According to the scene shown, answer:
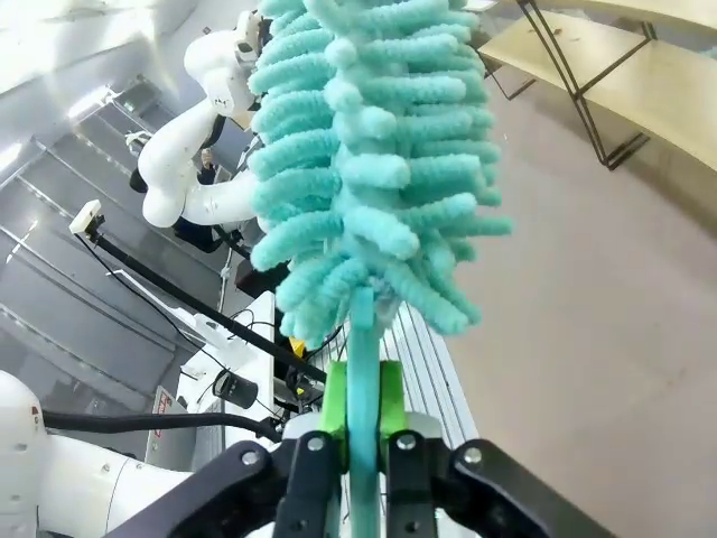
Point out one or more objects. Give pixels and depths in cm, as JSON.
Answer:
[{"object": "fluffy teal duster", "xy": [376, 146], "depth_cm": 9.9}]

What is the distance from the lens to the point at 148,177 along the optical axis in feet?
2.880

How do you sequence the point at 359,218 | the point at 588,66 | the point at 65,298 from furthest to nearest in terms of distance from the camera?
the point at 65,298 → the point at 588,66 → the point at 359,218

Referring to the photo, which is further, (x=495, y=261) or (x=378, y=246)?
(x=495, y=261)

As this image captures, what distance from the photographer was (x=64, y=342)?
2.769 meters

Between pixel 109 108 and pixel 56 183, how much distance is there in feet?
5.061

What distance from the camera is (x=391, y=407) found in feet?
0.371

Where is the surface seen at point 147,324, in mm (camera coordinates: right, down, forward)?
(-2129, 472, 3664)

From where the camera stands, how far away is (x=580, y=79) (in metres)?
0.531

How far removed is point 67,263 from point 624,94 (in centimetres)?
402.7

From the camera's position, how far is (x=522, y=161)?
2.535 feet

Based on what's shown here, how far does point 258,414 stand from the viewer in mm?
1007

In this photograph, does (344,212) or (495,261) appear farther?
(495,261)

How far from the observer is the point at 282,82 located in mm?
110

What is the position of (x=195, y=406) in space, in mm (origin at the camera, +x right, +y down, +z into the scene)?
(-548, 430, 1231)

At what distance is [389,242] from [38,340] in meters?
3.610

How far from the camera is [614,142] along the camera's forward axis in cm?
61.6

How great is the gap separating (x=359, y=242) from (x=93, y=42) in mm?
3898
